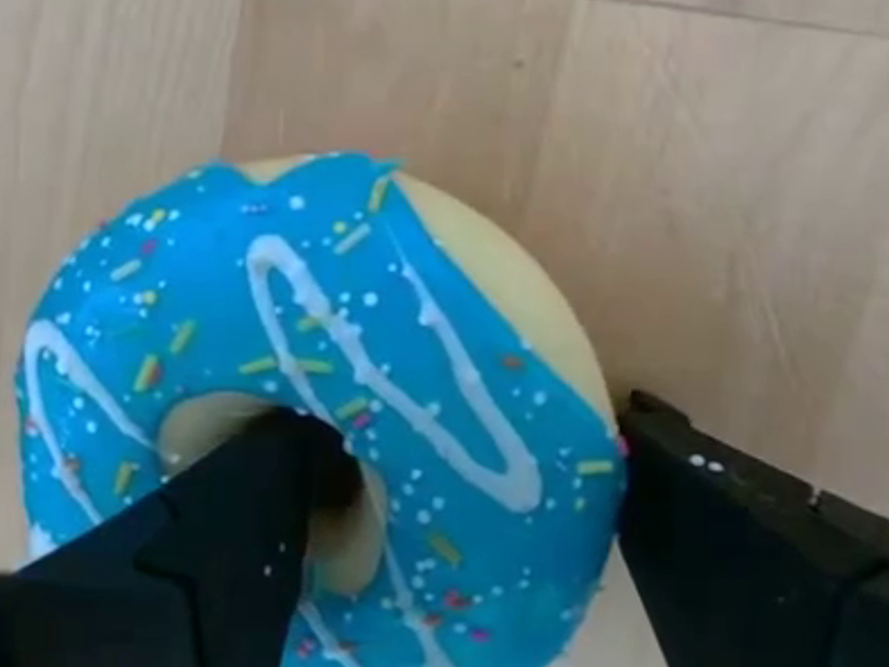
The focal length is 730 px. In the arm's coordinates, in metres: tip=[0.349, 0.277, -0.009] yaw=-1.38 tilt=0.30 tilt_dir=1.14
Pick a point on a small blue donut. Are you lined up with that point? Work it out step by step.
Small blue donut: at (279, 290)
Going straight down, the gripper lands at: (461, 425)
Error right in the picture ≈ -0.015 m
Error up in the picture ≈ 0.025 m
Picture right, in the arm's axes = (cos(yaw), sin(yaw)) = (cos(-1.38), sin(-1.38)) = (0.190, -0.982)
Picture up, in the arm's axes = (-sin(yaw), cos(yaw)) = (0.982, 0.190)
Move = error right × picture right + error up × picture up = -0.015 × (0.190, -0.982) + 0.025 × (0.982, 0.190) = (0.022, 0.019) m
Goal = tip + move = (0.349, 0.277) + (0.022, 0.019) = (0.371, 0.296) m
Distance to move = √(0.022² + 0.019²) = 0.029 m
Lined up (within 0.02 m)? 0.029 ≥ 0.02, so no
